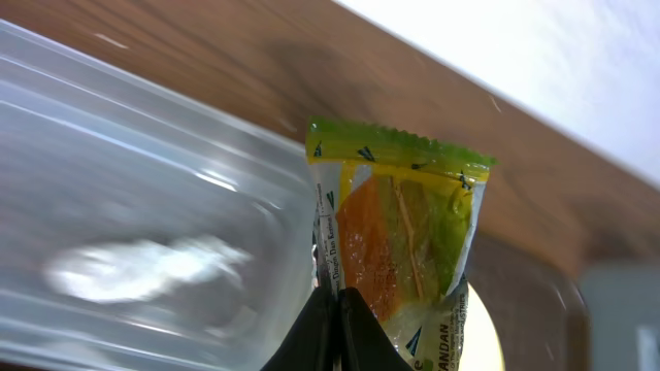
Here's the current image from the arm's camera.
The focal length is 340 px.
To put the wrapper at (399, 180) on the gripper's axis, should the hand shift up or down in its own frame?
up
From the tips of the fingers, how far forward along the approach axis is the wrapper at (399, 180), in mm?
34 millimeters
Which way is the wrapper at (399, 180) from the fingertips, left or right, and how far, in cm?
2.4 centimeters right
